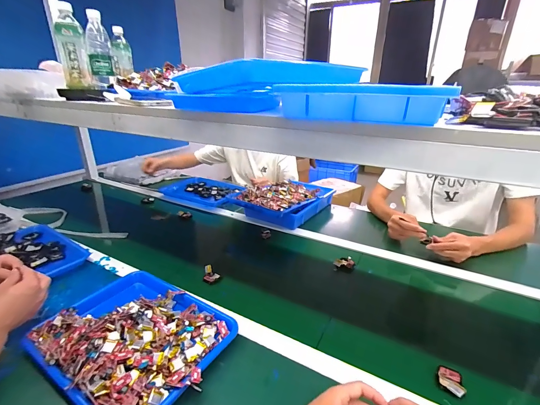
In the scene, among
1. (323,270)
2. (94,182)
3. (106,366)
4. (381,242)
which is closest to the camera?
(106,366)

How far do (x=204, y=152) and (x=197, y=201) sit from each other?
360 millimetres

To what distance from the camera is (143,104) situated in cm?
54.9

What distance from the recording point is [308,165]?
110.51 inches

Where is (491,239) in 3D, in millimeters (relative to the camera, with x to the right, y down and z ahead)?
(620, 104, 783)

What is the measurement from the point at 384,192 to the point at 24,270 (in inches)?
43.11

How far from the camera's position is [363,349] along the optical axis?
0.54m

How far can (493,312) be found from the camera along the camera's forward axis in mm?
990

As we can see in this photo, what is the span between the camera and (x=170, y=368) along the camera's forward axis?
17.98 inches

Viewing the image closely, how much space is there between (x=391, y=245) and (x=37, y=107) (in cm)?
109.0

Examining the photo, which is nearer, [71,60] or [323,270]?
[71,60]

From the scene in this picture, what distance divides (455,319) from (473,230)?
0.38m

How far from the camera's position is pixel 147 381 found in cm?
44.4

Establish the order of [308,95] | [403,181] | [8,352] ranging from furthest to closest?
1. [403,181]
2. [8,352]
3. [308,95]

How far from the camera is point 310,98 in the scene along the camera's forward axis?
36.4 centimetres

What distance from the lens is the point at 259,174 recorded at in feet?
4.48

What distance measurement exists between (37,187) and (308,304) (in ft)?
5.34

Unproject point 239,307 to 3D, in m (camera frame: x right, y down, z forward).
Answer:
(-0.078, 0.267, 0.722)

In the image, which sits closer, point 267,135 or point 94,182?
point 267,135

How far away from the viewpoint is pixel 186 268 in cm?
93.0

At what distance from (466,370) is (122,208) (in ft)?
5.60

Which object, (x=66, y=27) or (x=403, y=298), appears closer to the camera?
(x=66, y=27)

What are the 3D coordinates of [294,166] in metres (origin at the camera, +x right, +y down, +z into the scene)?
(0.115, -0.172, 1.348)
